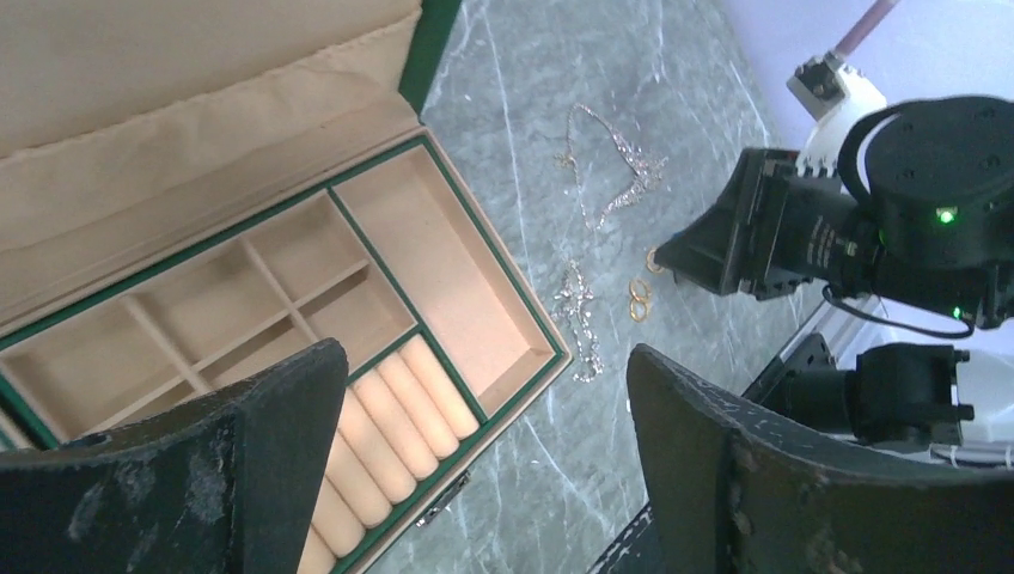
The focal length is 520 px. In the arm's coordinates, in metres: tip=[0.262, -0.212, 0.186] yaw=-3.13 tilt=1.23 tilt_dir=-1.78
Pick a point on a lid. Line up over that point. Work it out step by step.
Lid: at (188, 104)
Where the gripper would land: (326, 392)
Offset right in the image ≈ -0.087 m
Offset up in the image ≈ 0.091 m
Image right, in the arm's axes = (cos(yaw), sin(yaw)) = (cos(-3.13), sin(-3.13)) = (-1.000, -0.012)
Image up, in the arm's axes = (-sin(yaw), cos(yaw)) = (0.012, -1.000)
Move = offset right · image right + offset up · image up = -0.087 · (-1.000, -0.012) + 0.091 · (0.012, -1.000) = (0.088, -0.090) m
Goal = tip + move = (0.262, -0.212) + (0.088, -0.090) = (0.350, -0.302) m
Distance to move = √(0.088² + (-0.090)²) = 0.126 m
Lined up already (within 0.02 m)? 0.126 ≥ 0.02, so no
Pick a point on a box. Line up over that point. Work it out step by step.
Box: at (244, 221)
Where the gripper would land: (326, 392)
Offset right in the image ≈ -0.059 m
Offset up in the image ≈ 0.070 m
Image right, in the arm's axes = (cos(yaw), sin(yaw)) = (cos(-3.13), sin(-3.13)) = (-1.000, -0.012)
Image up, in the arm's axes = (-sin(yaw), cos(yaw)) = (0.012, -1.000)
Move = offset right · image right + offset up · image up = -0.059 · (-1.000, -0.012) + 0.070 · (0.012, -1.000) = (0.060, -0.069) m
Goal = tip + move = (0.262, -0.212) + (0.060, -0.069) = (0.322, -0.281) m
Distance to move = √(0.060² + (-0.069)²) = 0.091 m
Lined up already (within 0.02 m)? 0.091 ≥ 0.02, so no
